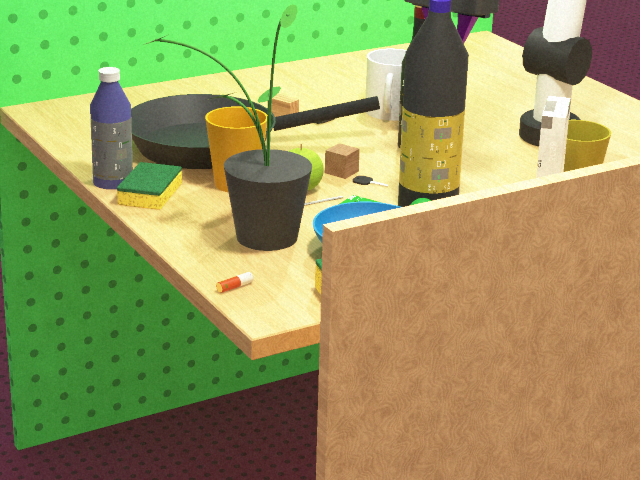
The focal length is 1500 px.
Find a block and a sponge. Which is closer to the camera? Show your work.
Block: pixel (284, 105), depth ~ 248.4 cm
Sponge: pixel (149, 185), depth ~ 216.2 cm
Compare the depths: 216.2 < 248.4
Closer to the camera: sponge
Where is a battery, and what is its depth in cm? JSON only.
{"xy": [234, 282], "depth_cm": 192.6}
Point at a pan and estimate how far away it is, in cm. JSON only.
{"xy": [190, 127], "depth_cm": 244.5}
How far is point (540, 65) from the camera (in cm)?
237.7
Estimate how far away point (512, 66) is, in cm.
278.3
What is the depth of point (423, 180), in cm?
212.5
